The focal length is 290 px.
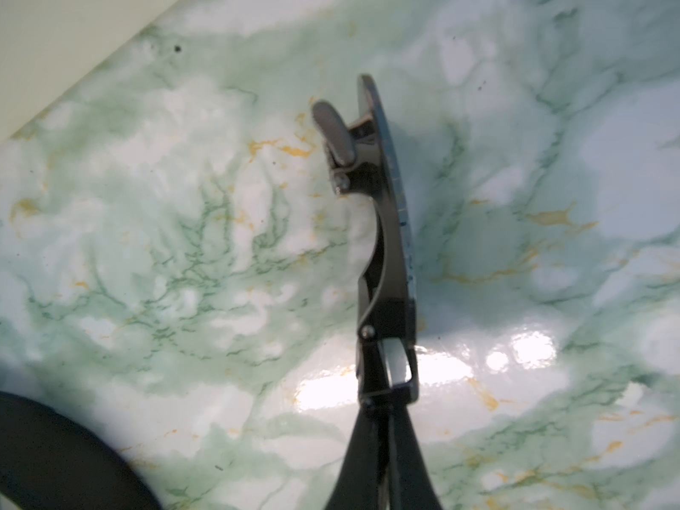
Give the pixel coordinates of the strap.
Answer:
(32, 441)

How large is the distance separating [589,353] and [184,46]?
191 mm

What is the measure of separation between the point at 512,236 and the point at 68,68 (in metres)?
0.191

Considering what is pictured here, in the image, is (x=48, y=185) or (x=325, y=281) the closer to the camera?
(x=325, y=281)

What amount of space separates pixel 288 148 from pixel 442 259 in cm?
7.2

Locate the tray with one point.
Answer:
(19, 52)

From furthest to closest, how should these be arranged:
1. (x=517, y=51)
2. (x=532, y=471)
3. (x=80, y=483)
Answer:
(x=80, y=483)
(x=532, y=471)
(x=517, y=51)

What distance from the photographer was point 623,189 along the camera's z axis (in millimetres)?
84

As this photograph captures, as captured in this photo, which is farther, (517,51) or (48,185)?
(48,185)

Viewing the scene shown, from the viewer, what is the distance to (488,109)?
92 millimetres

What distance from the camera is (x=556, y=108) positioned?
0.086 meters

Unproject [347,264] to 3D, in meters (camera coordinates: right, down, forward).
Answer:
(0.004, 0.004, 0.117)

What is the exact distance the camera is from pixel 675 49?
2.89 inches

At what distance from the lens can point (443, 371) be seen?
0.377ft

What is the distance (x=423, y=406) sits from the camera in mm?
121

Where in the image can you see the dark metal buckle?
[388, 211]

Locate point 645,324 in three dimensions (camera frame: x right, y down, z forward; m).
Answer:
(0.110, 0.023, 0.090)

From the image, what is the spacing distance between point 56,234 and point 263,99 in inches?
4.93

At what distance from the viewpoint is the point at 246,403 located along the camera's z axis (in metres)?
0.148

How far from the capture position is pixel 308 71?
106mm
